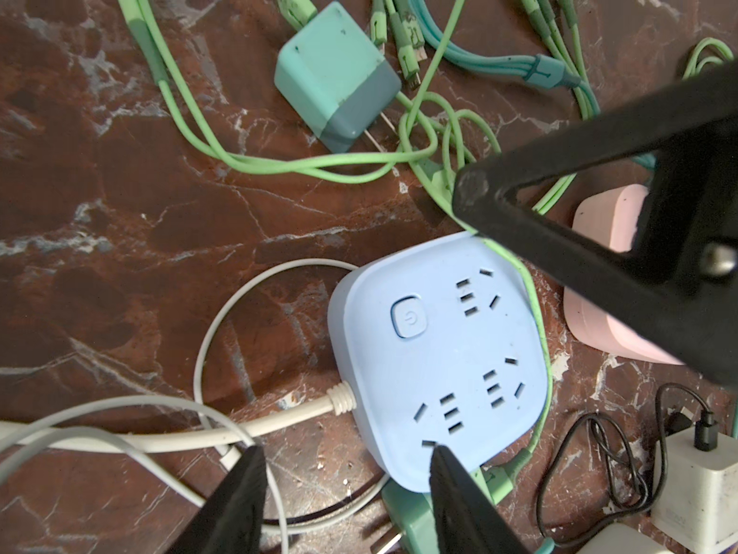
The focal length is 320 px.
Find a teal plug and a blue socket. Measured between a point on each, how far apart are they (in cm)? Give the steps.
Teal plug: at (335, 74), depth ≈ 14.1 cm
Blue socket: at (437, 354), depth ≈ 14.1 cm
Gap in the image plane ≈ 12.4 cm
Depth gap = 14.1 - 14.1 = 0.0 cm
Straight-line distance = √(gap in the image plane² + depth gap²) = √(12.4² + 0.0²) = 12.4 cm
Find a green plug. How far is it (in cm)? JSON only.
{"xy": [408, 522], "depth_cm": 13.9}
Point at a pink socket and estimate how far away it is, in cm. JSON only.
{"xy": [605, 221], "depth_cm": 19.4}
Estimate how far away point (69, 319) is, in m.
0.127
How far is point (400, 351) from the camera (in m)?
0.135
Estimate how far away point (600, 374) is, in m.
0.220
